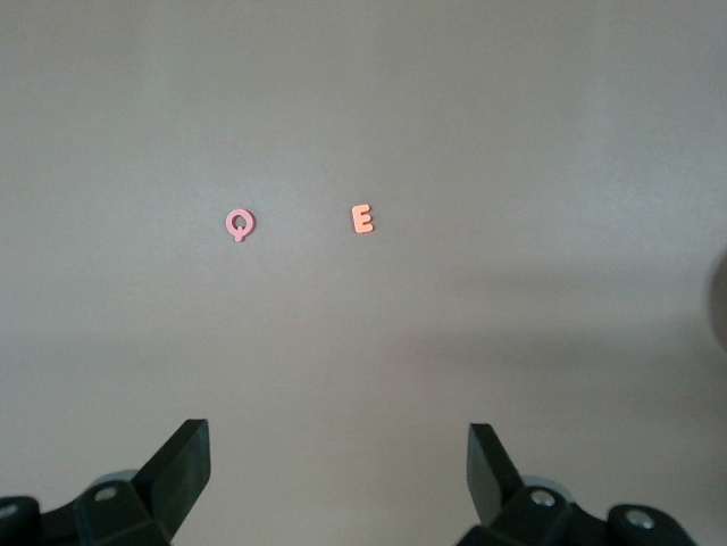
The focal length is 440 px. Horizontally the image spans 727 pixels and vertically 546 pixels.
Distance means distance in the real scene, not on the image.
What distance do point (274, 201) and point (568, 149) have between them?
34.7 cm

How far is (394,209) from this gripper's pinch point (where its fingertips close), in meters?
0.383

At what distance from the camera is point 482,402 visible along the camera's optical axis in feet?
1.735

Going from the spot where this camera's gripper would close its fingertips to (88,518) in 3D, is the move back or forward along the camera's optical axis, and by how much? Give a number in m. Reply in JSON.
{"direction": "back", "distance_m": 0.068}

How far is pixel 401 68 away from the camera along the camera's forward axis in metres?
0.504

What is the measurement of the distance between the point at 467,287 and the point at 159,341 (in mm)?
381

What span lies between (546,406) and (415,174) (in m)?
0.318

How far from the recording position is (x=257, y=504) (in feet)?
1.810

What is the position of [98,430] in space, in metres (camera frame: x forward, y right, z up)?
(0.554, -0.342, -0.194)

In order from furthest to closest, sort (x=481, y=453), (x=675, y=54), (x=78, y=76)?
(x=78, y=76)
(x=675, y=54)
(x=481, y=453)

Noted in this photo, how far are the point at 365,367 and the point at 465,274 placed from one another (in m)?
0.163

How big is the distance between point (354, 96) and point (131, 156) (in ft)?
0.912

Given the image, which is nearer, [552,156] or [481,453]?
[481,453]

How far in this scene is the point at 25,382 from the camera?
554mm

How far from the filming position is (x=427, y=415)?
0.533 m

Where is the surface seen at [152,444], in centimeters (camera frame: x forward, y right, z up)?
(55.2, -27.1, -21.0)

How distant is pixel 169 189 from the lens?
1.729 ft

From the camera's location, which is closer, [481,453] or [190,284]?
[481,453]

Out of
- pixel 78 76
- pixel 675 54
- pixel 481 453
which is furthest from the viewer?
pixel 78 76

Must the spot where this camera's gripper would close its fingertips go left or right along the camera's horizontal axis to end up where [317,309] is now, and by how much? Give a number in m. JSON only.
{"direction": "left", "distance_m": 0.049}

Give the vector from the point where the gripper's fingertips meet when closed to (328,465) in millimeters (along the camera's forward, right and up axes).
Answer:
(379, -37, -170)

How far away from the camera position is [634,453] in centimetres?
52.5

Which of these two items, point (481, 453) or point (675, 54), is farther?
point (675, 54)

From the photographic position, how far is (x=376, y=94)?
508 millimetres

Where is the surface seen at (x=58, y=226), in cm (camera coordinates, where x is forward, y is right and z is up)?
(53.7, -38.0, 6.3)

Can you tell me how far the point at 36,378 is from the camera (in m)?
0.553

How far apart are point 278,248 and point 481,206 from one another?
24.3cm
